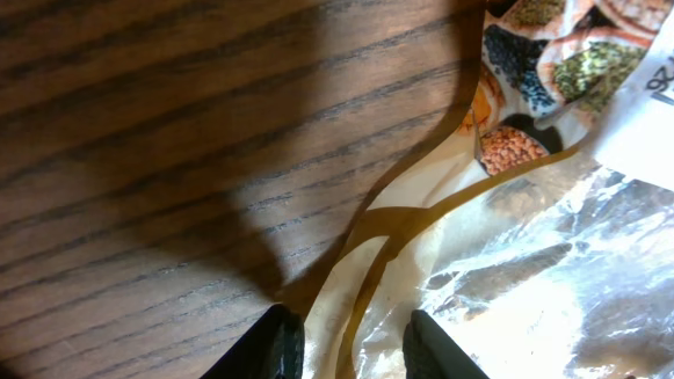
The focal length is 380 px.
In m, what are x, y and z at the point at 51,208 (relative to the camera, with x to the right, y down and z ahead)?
(-0.057, 0.004, 0.076)

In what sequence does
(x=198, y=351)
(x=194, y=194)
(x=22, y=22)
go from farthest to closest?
(x=198, y=351)
(x=194, y=194)
(x=22, y=22)

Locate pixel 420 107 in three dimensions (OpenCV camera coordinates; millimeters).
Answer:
(19, -19, 87)

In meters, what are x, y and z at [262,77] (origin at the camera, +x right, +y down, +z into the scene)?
(-0.015, -0.022, 0.075)

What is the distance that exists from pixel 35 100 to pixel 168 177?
0.025m

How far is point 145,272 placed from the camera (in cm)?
8.8

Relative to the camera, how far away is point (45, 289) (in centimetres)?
8.3

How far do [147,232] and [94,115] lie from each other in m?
0.027

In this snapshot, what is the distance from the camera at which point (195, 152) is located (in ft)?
0.258

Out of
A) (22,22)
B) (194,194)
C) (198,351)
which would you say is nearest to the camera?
(22,22)

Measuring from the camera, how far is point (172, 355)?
101 millimetres

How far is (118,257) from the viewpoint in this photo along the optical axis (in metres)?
0.085

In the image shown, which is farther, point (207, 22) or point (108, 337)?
point (108, 337)

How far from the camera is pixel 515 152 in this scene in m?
0.081

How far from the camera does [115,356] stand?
0.096m

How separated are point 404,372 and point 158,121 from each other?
91mm

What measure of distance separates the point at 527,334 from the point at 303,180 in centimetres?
8.8

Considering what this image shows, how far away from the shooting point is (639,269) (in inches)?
4.12

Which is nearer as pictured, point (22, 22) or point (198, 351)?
point (22, 22)

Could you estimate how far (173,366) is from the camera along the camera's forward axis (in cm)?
10.3

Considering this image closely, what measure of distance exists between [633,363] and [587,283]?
5.4 cm
